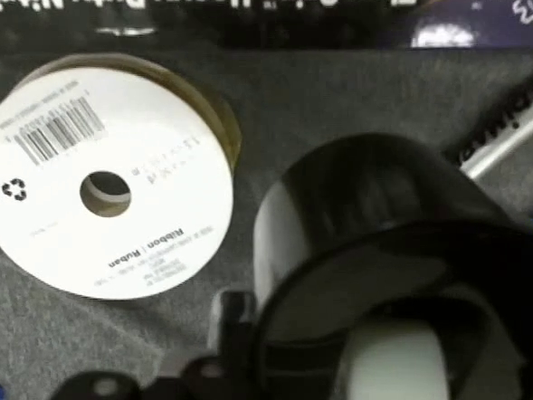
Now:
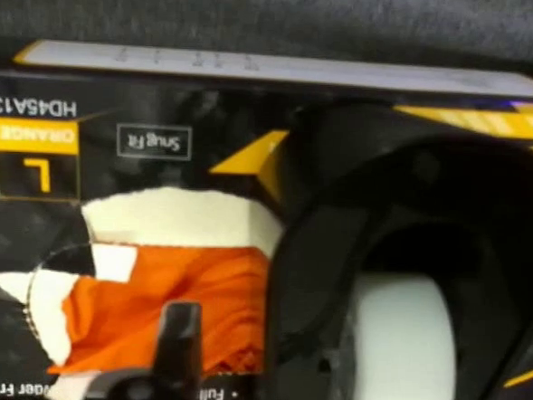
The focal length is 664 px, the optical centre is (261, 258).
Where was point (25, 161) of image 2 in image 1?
out of view
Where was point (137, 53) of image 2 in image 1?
out of view
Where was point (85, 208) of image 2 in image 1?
out of view
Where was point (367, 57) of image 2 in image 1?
out of view
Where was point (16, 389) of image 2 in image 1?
out of view
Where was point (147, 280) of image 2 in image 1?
out of view
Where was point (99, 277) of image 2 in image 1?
out of view
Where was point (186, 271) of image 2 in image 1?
out of view
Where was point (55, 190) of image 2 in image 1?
out of view
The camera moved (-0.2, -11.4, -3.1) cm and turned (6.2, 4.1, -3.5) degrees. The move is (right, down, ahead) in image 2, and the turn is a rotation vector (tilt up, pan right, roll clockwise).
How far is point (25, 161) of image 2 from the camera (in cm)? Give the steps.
Same point in image 1: out of view, so can't triangulate
Estimated depth ≈ 18.1 cm
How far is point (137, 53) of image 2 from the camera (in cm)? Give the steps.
Same point in image 1: out of view, so can't triangulate
Estimated depth ≈ 20.7 cm
